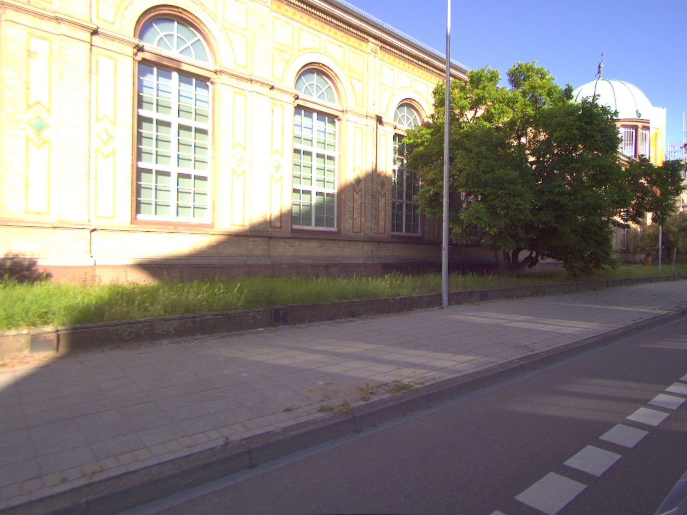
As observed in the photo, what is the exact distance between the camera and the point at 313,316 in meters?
8.11

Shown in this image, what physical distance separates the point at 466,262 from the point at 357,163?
7.86 metres

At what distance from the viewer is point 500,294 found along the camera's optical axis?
1228 cm

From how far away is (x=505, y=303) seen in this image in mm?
11031

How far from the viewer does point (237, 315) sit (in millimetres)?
7117

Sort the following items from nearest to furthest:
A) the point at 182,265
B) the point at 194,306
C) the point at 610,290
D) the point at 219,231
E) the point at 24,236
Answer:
the point at 194,306, the point at 24,236, the point at 182,265, the point at 219,231, the point at 610,290

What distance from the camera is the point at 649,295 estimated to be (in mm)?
14684

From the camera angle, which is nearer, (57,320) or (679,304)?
(57,320)

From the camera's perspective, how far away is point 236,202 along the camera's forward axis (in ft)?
43.7

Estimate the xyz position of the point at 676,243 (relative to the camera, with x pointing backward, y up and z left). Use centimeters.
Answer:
(-3353, 111, -2723)

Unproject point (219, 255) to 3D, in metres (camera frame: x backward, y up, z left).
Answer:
(-12.93, 0.05, 3.69)

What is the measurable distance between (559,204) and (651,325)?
17.0ft

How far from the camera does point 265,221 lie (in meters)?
13.8

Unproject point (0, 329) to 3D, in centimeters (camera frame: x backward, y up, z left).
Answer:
(-524, -81, 403)

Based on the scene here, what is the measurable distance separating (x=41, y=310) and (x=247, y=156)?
873cm

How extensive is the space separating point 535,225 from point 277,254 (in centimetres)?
870

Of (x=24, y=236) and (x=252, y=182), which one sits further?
(x=252, y=182)

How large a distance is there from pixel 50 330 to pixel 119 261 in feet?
20.4

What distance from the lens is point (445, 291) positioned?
10487mm

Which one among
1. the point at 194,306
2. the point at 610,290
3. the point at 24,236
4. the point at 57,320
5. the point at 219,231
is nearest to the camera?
the point at 57,320

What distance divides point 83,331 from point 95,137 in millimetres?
7026

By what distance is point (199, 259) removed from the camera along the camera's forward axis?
12.5 m

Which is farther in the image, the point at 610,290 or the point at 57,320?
the point at 610,290
